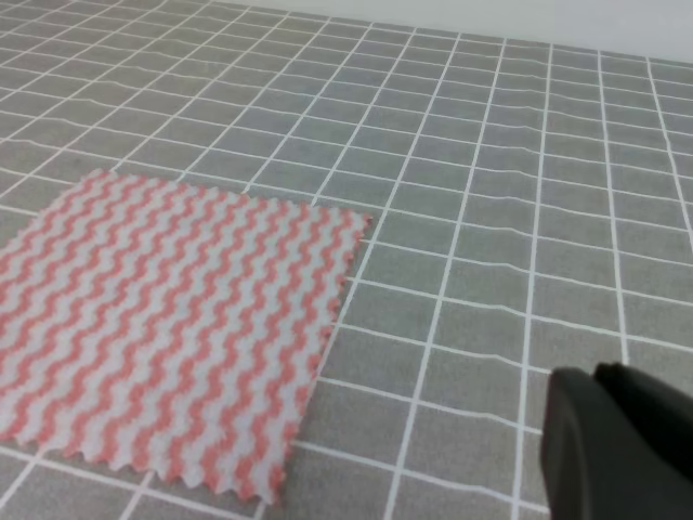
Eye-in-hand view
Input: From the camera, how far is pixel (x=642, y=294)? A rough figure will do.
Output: 372 mm
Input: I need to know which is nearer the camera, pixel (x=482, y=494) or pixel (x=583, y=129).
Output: pixel (x=482, y=494)
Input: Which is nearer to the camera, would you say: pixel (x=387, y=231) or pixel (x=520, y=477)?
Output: pixel (x=520, y=477)
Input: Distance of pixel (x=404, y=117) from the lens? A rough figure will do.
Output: 546 mm
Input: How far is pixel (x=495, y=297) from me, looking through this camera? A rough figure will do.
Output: 364 mm
